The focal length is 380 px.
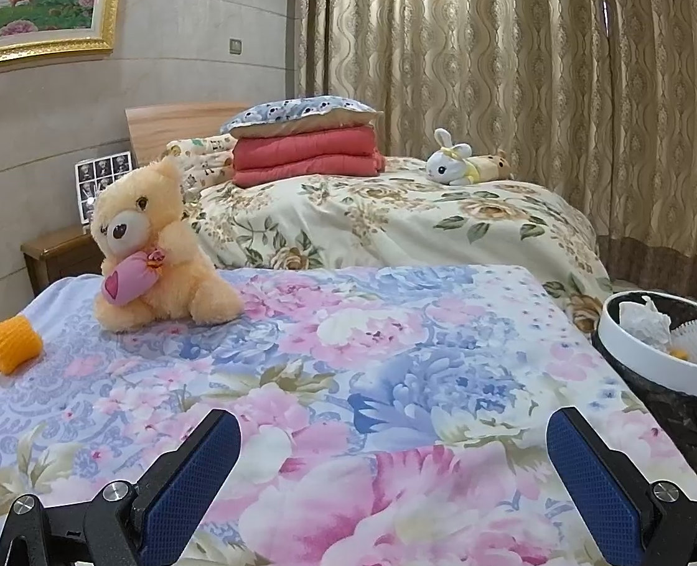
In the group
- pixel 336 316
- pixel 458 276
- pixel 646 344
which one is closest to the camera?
pixel 646 344

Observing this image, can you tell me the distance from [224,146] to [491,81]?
53.60 inches

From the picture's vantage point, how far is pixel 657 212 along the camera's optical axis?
4.723 feet

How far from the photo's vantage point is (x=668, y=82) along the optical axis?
1183 mm

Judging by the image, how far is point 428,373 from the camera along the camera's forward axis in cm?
32.6

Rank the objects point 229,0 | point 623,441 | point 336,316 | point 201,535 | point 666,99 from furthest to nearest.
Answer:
point 229,0 → point 666,99 → point 336,316 → point 623,441 → point 201,535

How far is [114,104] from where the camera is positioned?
1.315 m

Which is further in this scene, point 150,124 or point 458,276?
point 150,124

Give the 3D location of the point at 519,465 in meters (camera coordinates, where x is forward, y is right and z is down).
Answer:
(0.214, 0.111, 0.120)

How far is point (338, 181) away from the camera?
1.245m

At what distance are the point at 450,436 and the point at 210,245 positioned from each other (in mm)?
1184

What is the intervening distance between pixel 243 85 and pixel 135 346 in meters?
2.016

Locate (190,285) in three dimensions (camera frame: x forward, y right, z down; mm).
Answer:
(427, -186, 2)

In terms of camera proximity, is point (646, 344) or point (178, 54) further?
point (178, 54)

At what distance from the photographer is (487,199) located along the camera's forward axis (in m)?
0.947

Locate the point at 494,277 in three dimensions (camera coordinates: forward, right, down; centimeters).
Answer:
(52.7, 20.9, -1.0)

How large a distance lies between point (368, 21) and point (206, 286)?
83.20 inches

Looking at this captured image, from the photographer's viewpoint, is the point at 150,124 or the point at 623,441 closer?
the point at 623,441

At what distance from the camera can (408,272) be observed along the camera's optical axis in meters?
0.556

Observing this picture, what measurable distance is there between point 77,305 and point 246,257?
2.391ft

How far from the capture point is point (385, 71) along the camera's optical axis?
6.303 feet

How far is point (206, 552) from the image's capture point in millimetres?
166

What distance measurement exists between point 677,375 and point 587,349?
0.105 metres
